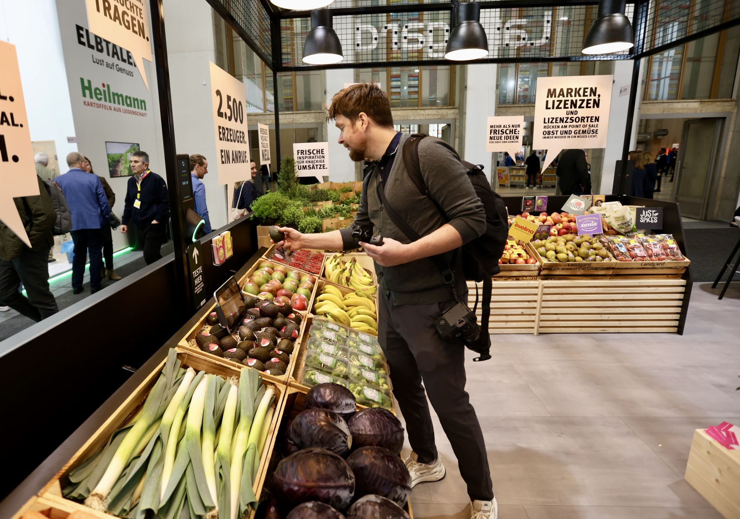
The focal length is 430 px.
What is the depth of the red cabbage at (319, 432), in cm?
139.3
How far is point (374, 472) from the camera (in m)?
1.297
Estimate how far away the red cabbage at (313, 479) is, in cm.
117.6
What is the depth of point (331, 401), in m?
1.606
